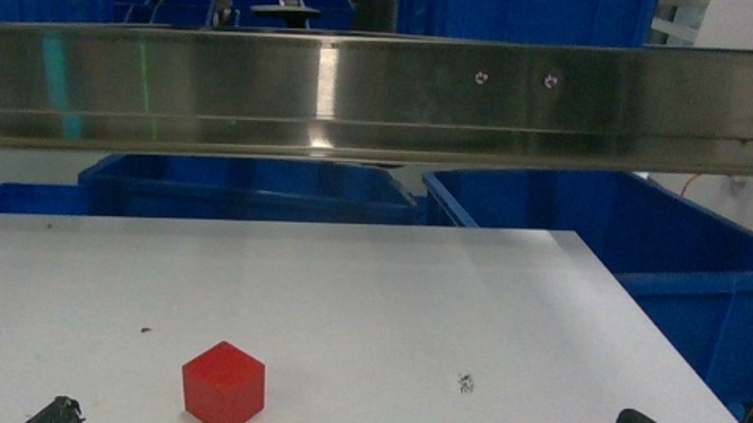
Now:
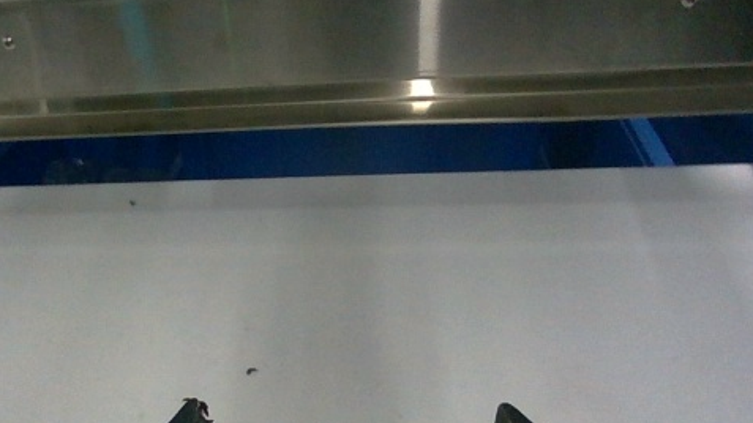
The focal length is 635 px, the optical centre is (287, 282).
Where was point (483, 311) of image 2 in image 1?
[347, 300]
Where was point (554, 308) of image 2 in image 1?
[403, 300]
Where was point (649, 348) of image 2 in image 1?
[476, 324]
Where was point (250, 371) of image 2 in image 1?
[144, 330]
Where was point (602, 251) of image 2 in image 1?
[440, 270]
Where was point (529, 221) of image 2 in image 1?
[385, 251]
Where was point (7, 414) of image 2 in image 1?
out of view
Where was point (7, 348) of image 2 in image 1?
out of view
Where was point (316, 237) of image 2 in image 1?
[210, 253]
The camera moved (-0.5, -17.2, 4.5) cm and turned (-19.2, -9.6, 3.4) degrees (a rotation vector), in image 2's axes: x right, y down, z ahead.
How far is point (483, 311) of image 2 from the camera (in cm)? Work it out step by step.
Same point in image 1: (347, 300)
Lens distortion: small
With the camera's turn undone = (347, 300) rotated by (19.2, 9.6, -3.4) degrees = (458, 70)
Shift in y = 70 - 311 = -241 px
Pixels from centre = 70 - 282 = -212 px
Depth = (focal length * move down - pixels from centre * move ahead) / shift = (635 * (-17.2) - (-212) * 4.5) / (-241) = (-10922 - (-954)) / (-241) = -9968 / (-241) = 41.4 cm
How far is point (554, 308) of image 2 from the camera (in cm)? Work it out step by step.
Same point in image 1: (403, 300)
Lens distortion: small
With the camera's turn undone = (403, 300) rotated by (19.2, 9.6, -3.4) degrees = (522, 65)
Shift in y = 65 - 308 = -243 px
Pixels from centre = 65 - 282 = -217 px
Depth = (focal length * move down - pixels from centre * move ahead) / shift = (635 * (-17.2) - (-217) * 4.5) / (-243) = (-10922 - (-976.5)) / (-243) = -9945.5 / (-243) = 40.9 cm
